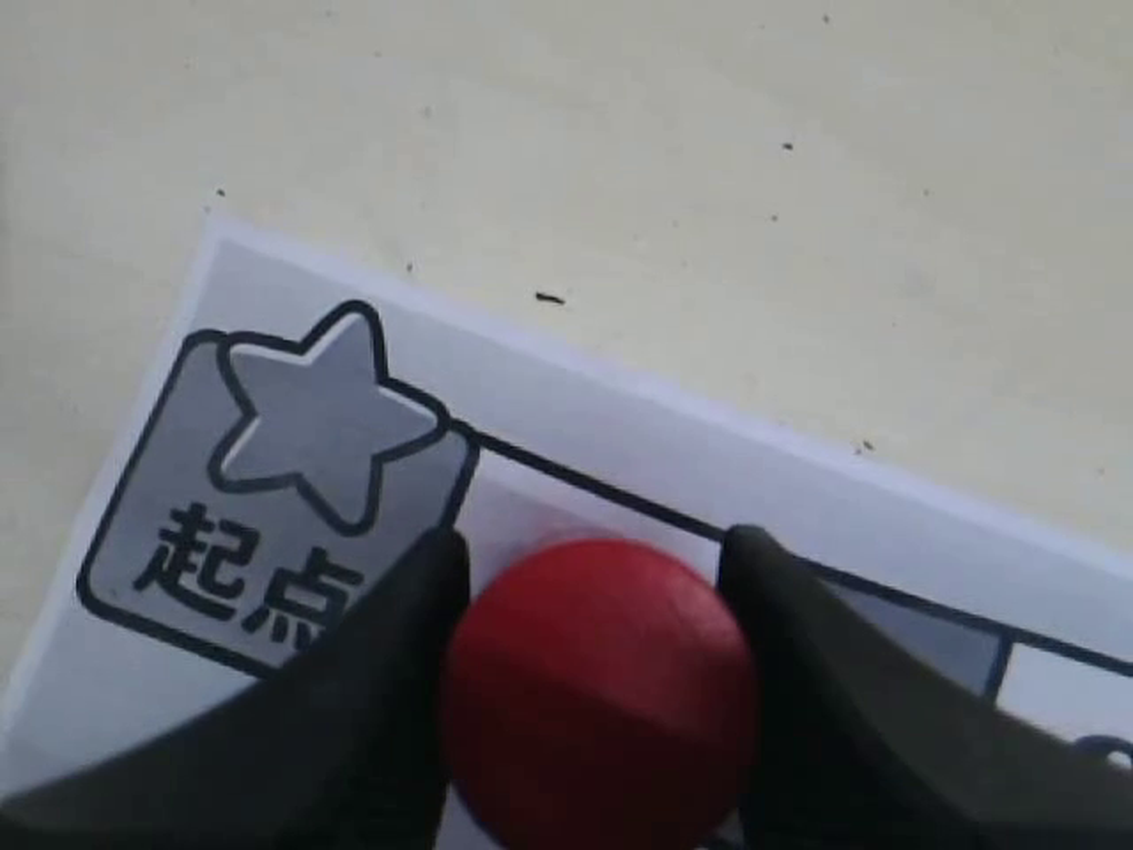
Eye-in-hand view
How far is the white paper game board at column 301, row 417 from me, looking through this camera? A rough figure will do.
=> Around 149 mm.
